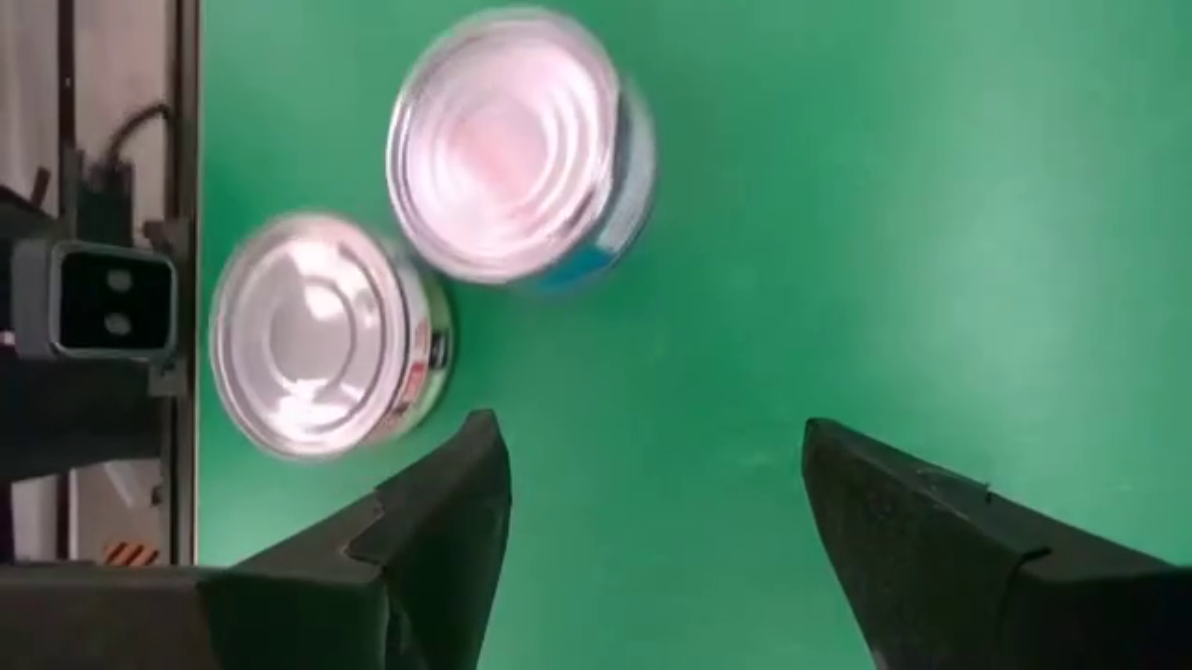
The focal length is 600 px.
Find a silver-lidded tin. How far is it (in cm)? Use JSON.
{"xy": [518, 155], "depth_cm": 18.0}
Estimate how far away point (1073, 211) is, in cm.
16.0
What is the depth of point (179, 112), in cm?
27.2
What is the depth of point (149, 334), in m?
0.251
